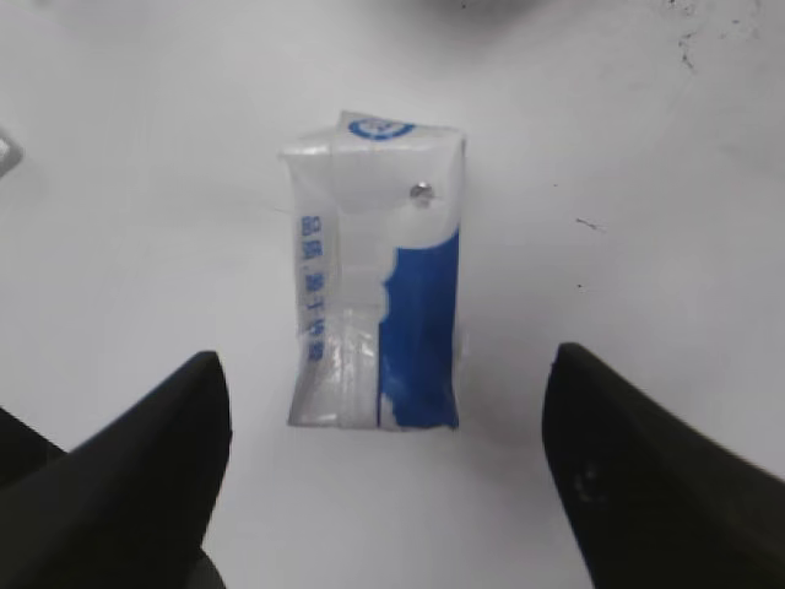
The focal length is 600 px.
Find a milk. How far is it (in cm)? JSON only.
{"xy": [374, 276], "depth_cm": 11.7}
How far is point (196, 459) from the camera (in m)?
0.103
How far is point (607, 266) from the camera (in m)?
0.214
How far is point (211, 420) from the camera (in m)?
0.110
